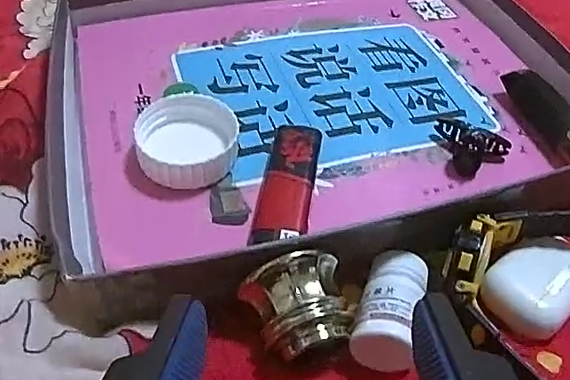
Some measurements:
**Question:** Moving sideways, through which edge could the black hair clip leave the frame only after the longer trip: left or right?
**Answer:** left

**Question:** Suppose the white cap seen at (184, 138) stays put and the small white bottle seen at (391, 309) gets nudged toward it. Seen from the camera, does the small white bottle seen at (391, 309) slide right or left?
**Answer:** left

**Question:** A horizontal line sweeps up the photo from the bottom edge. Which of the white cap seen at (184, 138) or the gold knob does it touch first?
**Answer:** the gold knob

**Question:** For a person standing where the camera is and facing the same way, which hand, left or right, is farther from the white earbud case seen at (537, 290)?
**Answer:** left

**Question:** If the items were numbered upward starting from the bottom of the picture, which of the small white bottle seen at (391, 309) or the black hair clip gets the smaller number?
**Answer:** the small white bottle

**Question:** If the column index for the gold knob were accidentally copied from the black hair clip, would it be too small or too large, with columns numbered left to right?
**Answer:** too large

